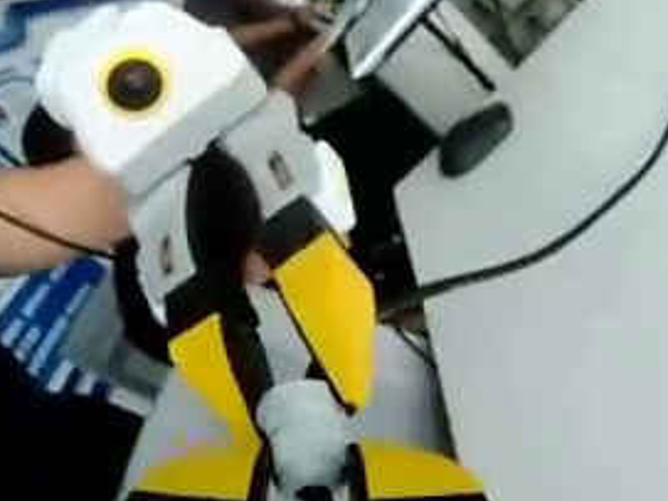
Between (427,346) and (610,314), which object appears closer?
(610,314)

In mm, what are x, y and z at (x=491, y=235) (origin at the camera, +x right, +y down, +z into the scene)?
(134, -10, 428)

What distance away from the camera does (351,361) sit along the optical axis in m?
0.142

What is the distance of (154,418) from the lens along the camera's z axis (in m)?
0.296

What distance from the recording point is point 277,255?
0.166m

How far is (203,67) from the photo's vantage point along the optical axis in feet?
0.583

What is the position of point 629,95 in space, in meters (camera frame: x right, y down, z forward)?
(0.253, -0.122, 0.375)

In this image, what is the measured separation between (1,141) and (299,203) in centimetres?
192.1

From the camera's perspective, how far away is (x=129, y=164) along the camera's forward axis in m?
0.182

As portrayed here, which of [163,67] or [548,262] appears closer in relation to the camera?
[163,67]

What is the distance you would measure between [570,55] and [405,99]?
142.4cm

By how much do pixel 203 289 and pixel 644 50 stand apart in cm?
43.6

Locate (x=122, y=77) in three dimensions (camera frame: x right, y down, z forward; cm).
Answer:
(-7.6, -6.2, 17.0)

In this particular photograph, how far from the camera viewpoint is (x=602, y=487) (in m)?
0.212

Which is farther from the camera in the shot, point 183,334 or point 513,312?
point 513,312

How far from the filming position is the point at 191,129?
0.188m

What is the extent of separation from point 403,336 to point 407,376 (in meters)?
0.041

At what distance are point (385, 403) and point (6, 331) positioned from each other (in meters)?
1.608

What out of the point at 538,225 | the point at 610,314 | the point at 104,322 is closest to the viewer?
the point at 610,314

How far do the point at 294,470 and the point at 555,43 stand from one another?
1.920ft

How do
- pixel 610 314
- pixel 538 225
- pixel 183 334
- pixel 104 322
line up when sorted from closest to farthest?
pixel 183 334
pixel 610 314
pixel 538 225
pixel 104 322

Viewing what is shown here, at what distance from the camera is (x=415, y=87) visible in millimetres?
1843

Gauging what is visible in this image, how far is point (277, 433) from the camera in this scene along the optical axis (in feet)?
0.375
